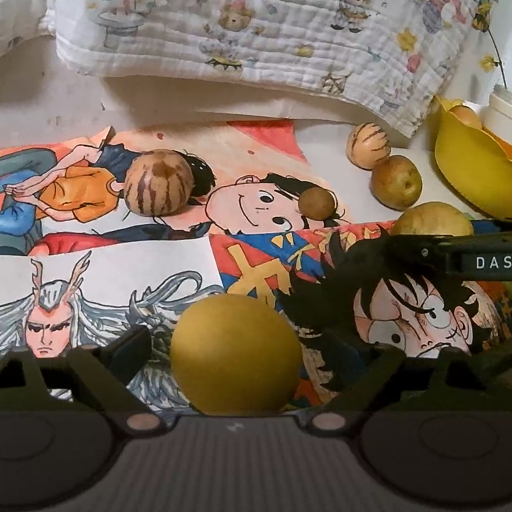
Operator: If you measured straight from the round yellow fruit at [235, 356] to the yellow bowl at [490, 179] with a ruler, what would you get, in millimetres?
Robot: 363 mm.
Operator: With the gripper opened to 31 mm, will the striped brown fruit at [159, 183] fit between the fingers?
Robot: Nope.
Operator: The striped brown fruit at [159, 183] or the round yellow fruit at [235, 356], which one's closer?
Robot: The round yellow fruit.
Operator: Distance, the pale pear at [432, 220] to the striped brown fruit at [159, 183], in millimetres?
Robot: 210 mm.
